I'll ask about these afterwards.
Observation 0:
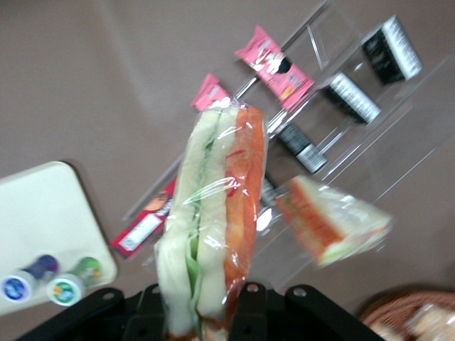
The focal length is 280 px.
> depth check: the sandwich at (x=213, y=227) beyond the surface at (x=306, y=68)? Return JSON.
{"estimate": false}
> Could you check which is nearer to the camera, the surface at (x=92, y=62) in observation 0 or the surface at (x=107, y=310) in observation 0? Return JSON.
{"estimate": "surface at (x=107, y=310) in observation 0"}
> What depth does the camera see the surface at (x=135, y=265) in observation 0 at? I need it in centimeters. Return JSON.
{"estimate_cm": 55.7}
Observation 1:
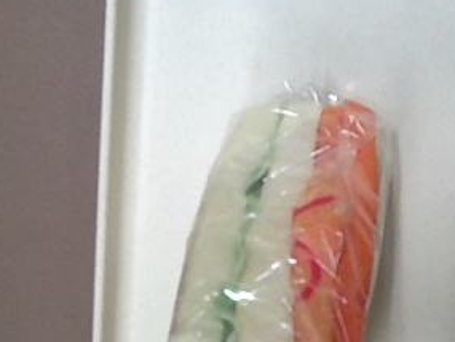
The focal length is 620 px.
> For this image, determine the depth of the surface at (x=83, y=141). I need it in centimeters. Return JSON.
{"estimate_cm": 23.8}
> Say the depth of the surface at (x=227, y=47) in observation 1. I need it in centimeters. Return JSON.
{"estimate_cm": 21.8}
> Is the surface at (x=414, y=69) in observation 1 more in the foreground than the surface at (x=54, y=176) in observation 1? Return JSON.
{"estimate": true}
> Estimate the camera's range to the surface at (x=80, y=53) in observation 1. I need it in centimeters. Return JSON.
{"estimate_cm": 23.5}
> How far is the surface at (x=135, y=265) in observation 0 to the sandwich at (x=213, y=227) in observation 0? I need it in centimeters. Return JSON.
{"estimate_cm": 49.7}
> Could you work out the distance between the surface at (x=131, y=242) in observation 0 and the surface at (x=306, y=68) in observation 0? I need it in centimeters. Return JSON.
{"estimate_cm": 41.4}
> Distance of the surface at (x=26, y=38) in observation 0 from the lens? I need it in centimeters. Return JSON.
{"estimate_cm": 49.0}
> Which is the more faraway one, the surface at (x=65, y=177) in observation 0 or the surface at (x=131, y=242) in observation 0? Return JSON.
{"estimate": "surface at (x=65, y=177) in observation 0"}
